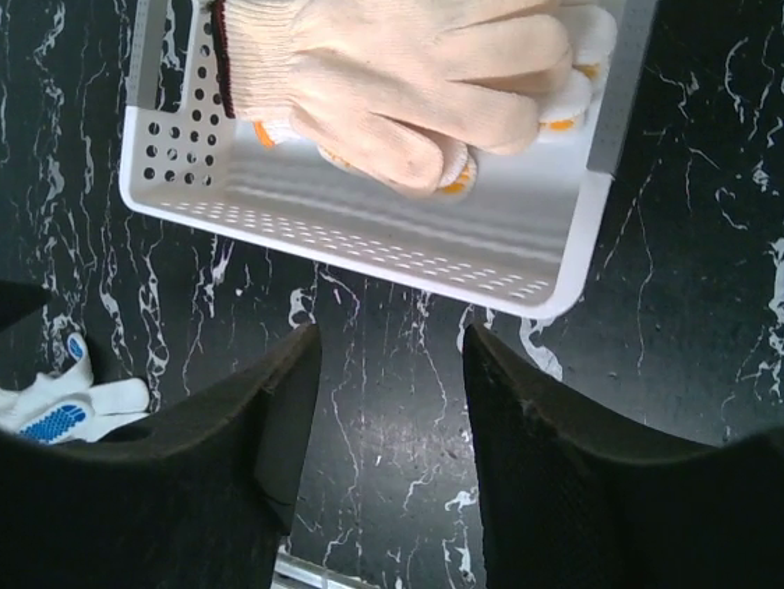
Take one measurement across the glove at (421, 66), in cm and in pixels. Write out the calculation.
Physical size ≈ 19.6 cm
Edges: (247, 119), (561, 25)
Size in pixels = √((561 − 247)² + (119 − 25)²) = 328 px
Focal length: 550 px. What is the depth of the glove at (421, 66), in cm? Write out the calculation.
Distance from the camera = focal length × physical size / size in pixels = 550 × 19.6 / 328 = 32.9 cm
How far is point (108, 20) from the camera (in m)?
0.480
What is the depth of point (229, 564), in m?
0.070
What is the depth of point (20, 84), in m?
0.545
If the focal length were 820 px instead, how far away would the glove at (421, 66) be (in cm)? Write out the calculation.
Distance from the camera = focal length × physical size / size in pixels = 820 × 19.6 / 328 = 49.0 cm
